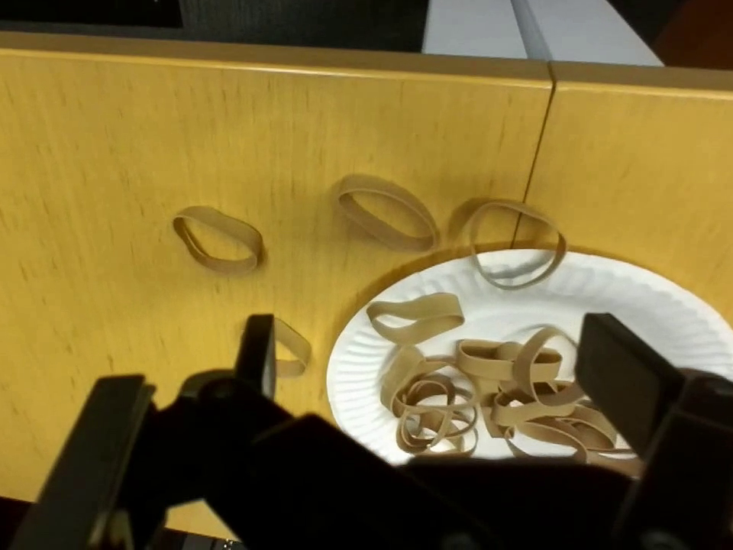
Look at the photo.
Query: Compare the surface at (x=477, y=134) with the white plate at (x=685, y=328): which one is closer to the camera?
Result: surface at (x=477, y=134)
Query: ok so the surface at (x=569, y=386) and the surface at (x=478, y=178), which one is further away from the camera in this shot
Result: surface at (x=569, y=386)
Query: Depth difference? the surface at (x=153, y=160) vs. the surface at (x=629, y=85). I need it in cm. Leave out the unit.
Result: 5.3
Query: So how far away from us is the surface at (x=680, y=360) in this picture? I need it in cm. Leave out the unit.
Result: 30.7
